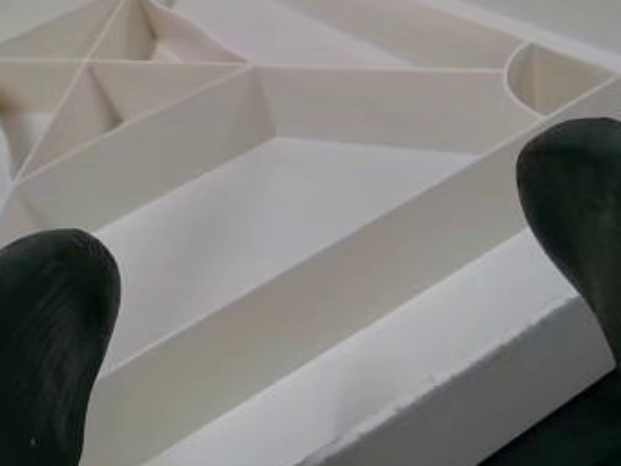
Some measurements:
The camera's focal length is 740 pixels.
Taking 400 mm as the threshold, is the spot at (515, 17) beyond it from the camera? No.
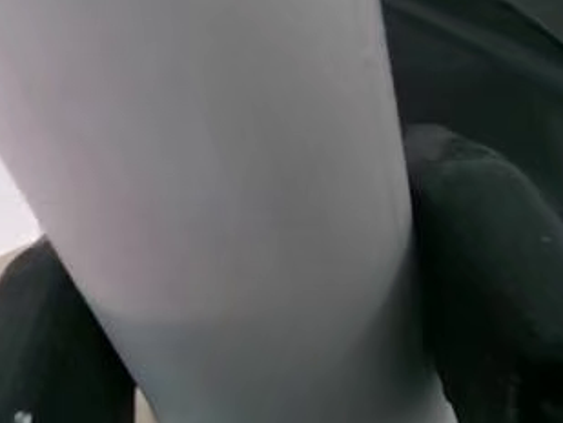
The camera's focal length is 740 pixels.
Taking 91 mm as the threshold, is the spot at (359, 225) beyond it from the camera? No.
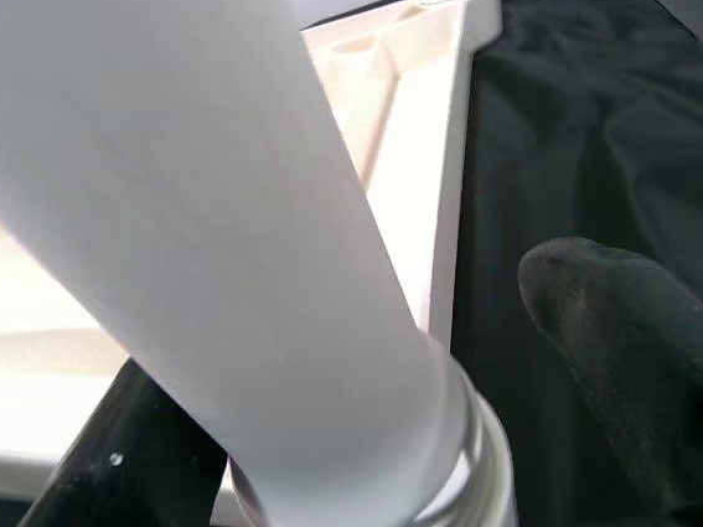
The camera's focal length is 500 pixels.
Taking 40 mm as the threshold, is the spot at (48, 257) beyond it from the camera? Yes.
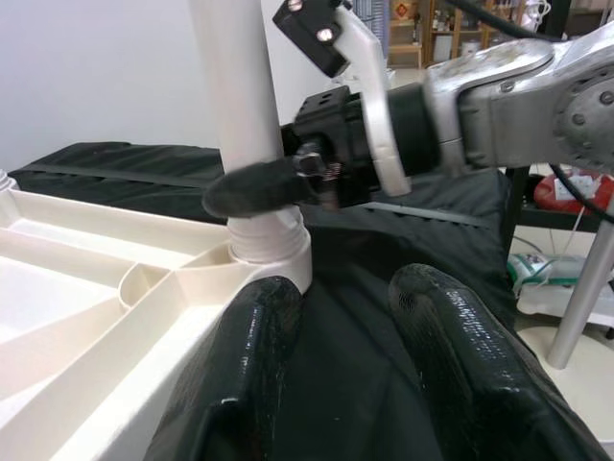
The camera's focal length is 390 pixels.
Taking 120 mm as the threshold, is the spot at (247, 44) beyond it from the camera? Yes.
